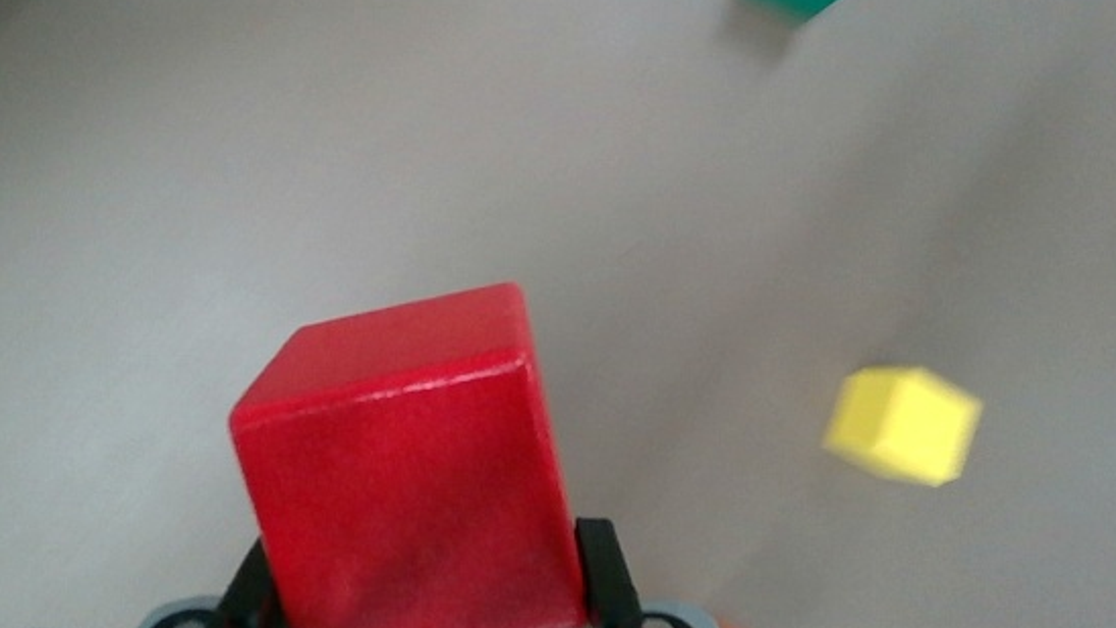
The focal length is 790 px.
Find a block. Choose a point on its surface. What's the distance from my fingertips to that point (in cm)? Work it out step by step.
Where the fingertips would meet: pixel (441, 558), depth: about 16.4 cm
Block: pixel (392, 439), depth: about 12.0 cm
Forward = object depth - fingertip depth = 12.0 - 16.4 = -4.4 cm
Right of the fingertips: about -0.5 cm
Down from the fingertips: about -3.5 cm
Distance = sqrt(forward^2 + right^2 + down^2) = sqrt((-4.4)^2 + (-0.5)^2 + (-3.5)^2) = 5.6 cm
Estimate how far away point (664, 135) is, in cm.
49.0
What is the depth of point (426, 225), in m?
0.442
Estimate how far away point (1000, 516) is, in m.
0.511
